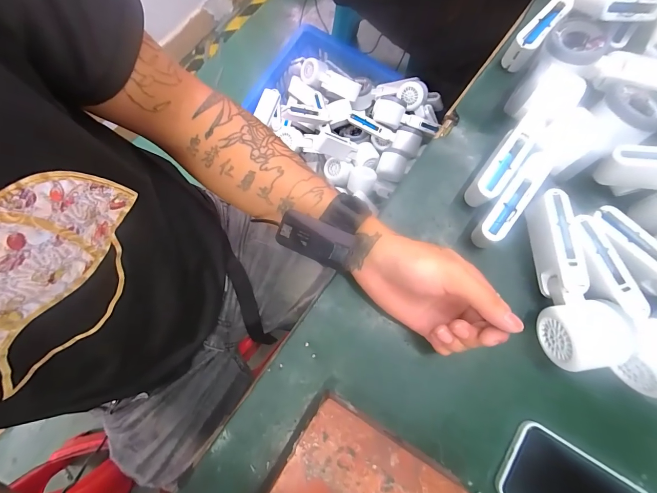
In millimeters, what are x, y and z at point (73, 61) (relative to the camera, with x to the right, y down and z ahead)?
(-158, -114, 197)

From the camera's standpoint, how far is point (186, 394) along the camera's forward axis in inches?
17.21

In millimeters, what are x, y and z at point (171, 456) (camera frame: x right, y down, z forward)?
(-213, 286, 433)

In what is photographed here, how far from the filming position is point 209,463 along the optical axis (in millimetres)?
297

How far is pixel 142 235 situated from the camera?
0.272m

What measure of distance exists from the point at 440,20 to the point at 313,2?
2.687 feet

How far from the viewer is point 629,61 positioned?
0.338m

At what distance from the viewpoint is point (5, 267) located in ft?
0.581

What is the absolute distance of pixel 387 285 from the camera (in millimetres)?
300

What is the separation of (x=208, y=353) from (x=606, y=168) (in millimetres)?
512

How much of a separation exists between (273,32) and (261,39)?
5.3cm

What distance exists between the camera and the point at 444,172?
1.182 feet

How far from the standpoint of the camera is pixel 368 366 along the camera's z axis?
31.7 centimetres

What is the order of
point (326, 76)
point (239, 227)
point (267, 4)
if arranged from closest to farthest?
point (239, 227), point (326, 76), point (267, 4)

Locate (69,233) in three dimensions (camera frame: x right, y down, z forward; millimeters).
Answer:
(-168, -8, 206)

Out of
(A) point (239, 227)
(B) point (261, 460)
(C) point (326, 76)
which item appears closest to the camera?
(B) point (261, 460)

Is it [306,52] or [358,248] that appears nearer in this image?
[358,248]

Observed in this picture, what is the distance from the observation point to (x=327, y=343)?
32.1 cm

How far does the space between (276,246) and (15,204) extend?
0.309 metres

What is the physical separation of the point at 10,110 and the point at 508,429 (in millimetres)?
430

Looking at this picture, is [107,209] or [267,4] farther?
[267,4]

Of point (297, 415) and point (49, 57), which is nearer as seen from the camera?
point (49, 57)

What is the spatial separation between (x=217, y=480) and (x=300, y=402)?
10.0cm
